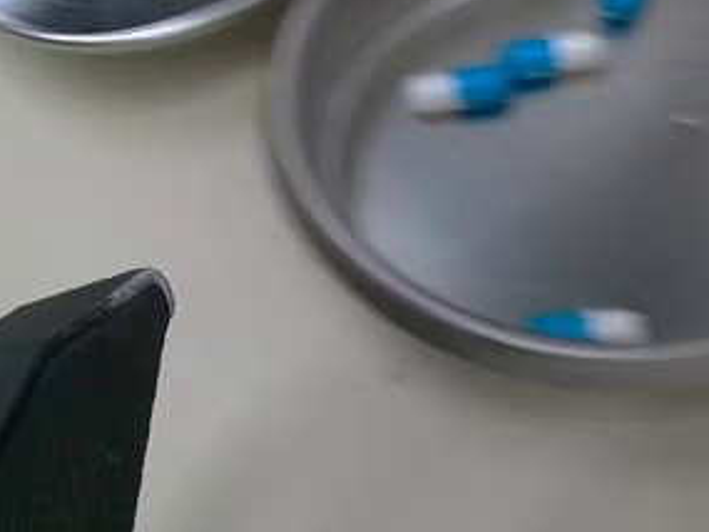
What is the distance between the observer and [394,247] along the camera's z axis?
177 millimetres

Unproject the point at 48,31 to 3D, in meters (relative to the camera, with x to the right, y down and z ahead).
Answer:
(-0.060, -0.046, 0.195)

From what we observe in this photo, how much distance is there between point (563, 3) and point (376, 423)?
0.315 feet

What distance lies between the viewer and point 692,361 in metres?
0.141

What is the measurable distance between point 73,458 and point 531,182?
0.125m

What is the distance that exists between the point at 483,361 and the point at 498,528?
2.7cm

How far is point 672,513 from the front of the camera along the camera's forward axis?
0.149 m

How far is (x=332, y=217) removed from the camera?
16.1 centimetres

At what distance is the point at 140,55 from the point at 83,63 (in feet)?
0.043

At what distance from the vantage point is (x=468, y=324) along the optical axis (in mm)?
150

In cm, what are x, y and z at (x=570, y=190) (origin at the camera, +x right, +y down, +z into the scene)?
(4.1, -1.4, 18.3)

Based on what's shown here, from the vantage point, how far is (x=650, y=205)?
0.585 feet

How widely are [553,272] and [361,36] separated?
0.200ft

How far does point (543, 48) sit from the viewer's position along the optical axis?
0.188 m

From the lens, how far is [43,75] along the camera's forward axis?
22.0cm

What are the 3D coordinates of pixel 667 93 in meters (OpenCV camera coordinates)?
(0.062, -0.034, 0.188)

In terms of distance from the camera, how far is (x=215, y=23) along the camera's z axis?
7.29 inches
